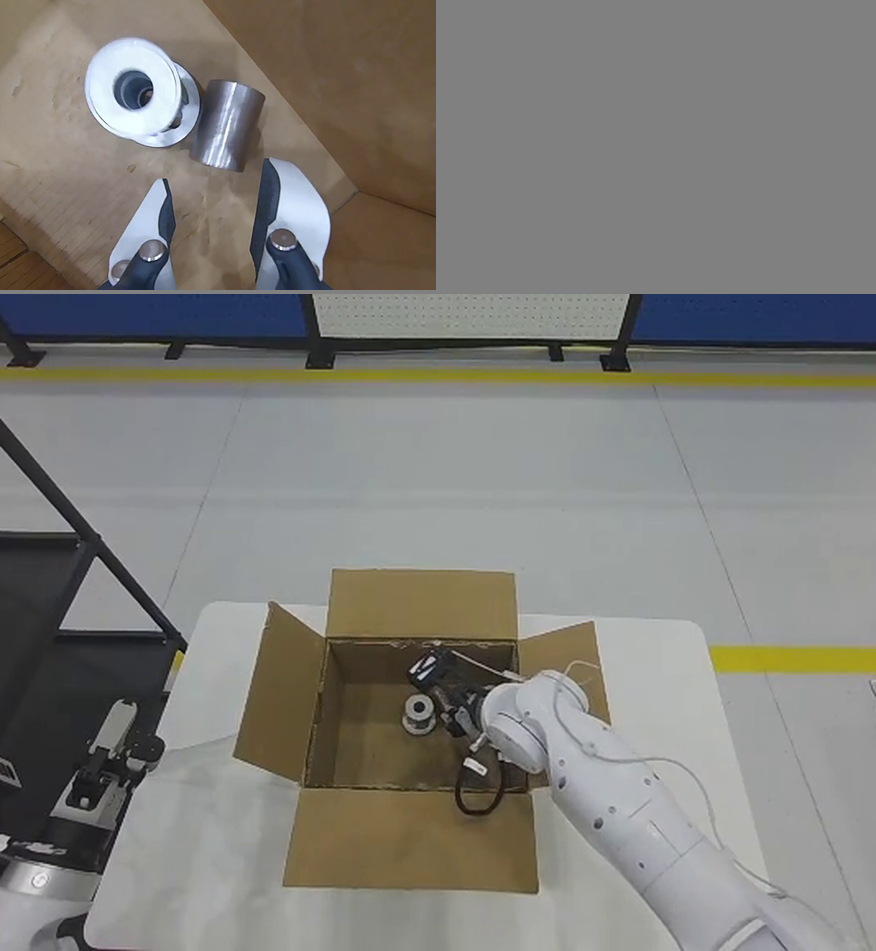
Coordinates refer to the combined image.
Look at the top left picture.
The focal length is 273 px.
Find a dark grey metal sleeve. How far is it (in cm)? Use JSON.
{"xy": [226, 126], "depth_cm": 16.3}
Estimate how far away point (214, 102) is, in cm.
16.3
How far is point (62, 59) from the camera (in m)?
0.186
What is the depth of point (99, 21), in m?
0.185
